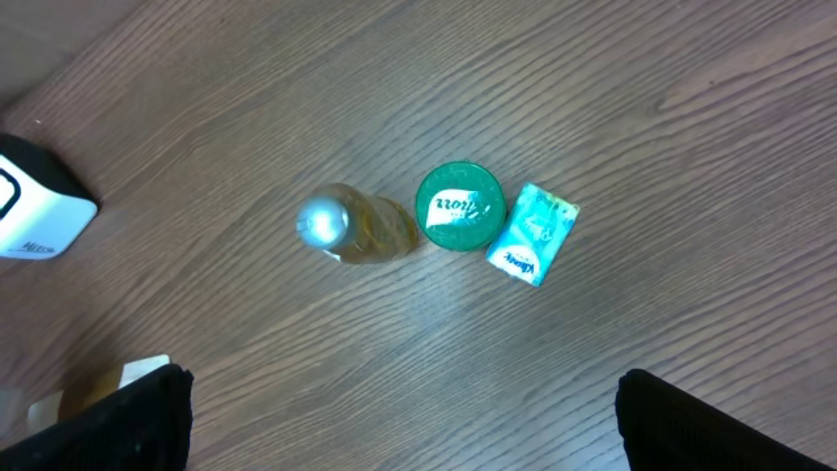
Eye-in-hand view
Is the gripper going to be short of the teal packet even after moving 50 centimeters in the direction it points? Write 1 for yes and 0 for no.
0
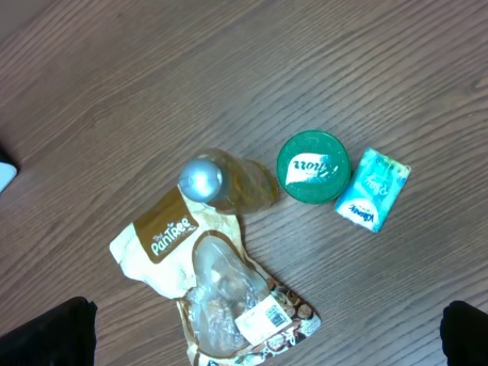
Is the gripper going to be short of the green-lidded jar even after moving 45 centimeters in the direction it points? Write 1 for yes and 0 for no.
0
